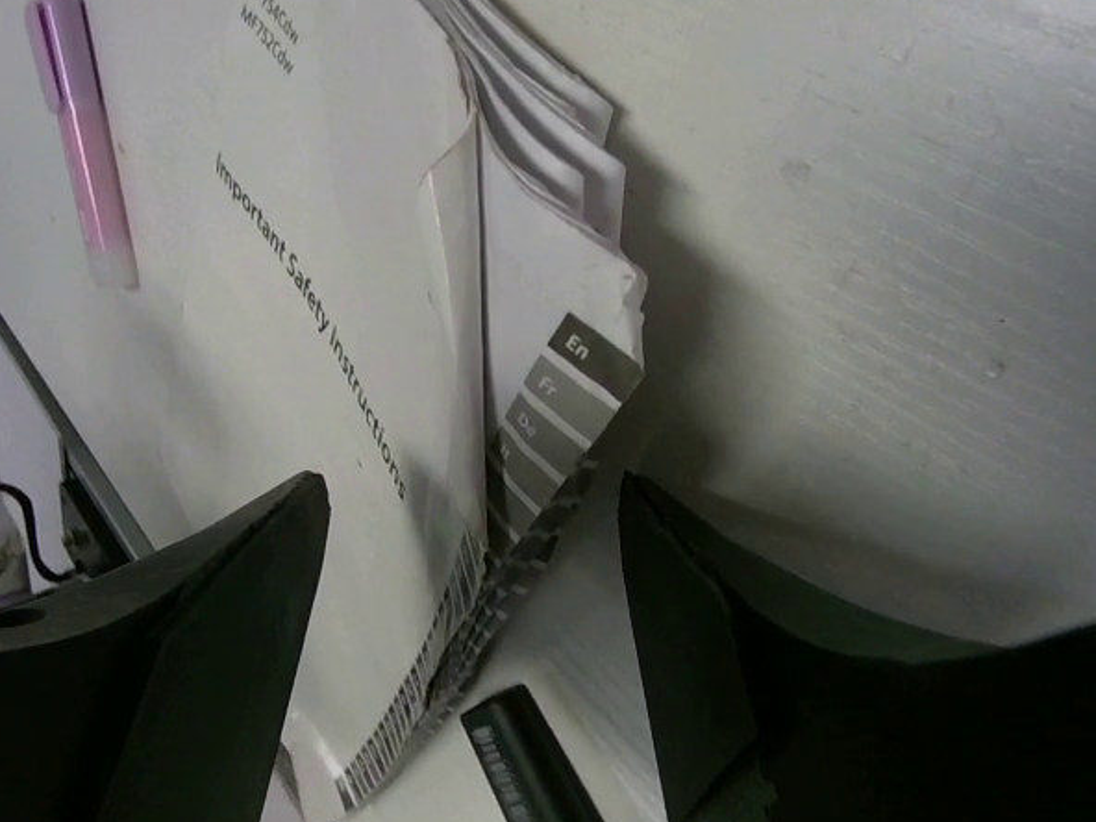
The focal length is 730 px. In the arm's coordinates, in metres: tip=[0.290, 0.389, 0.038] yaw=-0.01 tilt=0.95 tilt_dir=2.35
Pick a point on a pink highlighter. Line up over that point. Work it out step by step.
Pink highlighter: at (56, 13)
Going straight down, the gripper lands at: (549, 465)
Error right in the picture ≈ -0.245 m
Error up in the picture ≈ 0.130 m
Picture right, in the arm's axes = (cos(yaw), sin(yaw)) = (cos(-0.01), sin(-0.01)) = (1.000, -0.010)
Picture up, in the arm's axes = (-sin(yaw), cos(yaw)) = (0.010, 1.000)
Move = error right · picture right + error up · picture up = -0.245 · (1.000, -0.010) + 0.130 · (0.010, 1.000) = (-0.244, 0.132) m
New position = tip + move = (0.290, 0.389) + (-0.244, 0.132) = (0.046, 0.521) m
Distance to move = √((-0.244)² + 0.132²) = 0.277 m
Already lined up (within 0.02 m)? 0.277 ≥ 0.02, so no
